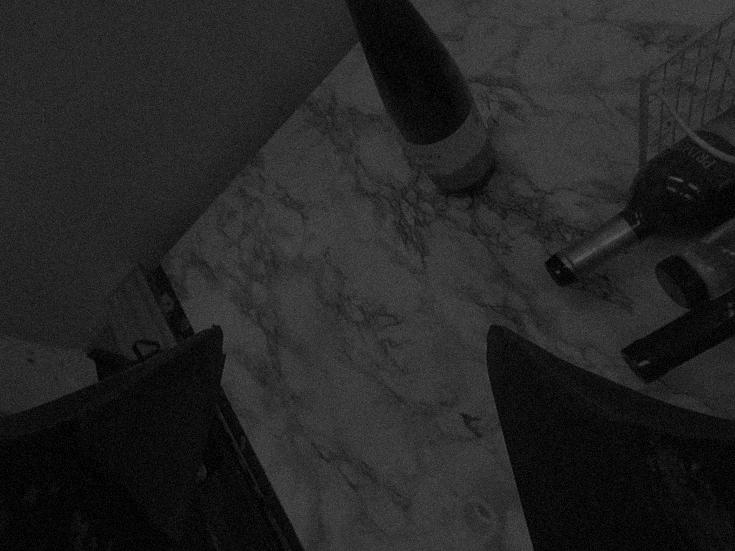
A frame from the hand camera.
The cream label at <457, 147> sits 42 cm from the camera.
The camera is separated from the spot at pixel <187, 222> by 75 cm.
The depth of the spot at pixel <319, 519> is 45 cm.
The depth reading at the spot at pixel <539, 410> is 10 cm.
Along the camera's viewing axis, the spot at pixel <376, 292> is 51 cm out.
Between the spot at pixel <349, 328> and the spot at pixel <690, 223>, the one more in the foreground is the spot at pixel <690, 223>.
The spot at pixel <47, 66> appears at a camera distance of 53 cm.
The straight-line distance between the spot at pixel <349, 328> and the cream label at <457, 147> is 23 cm.
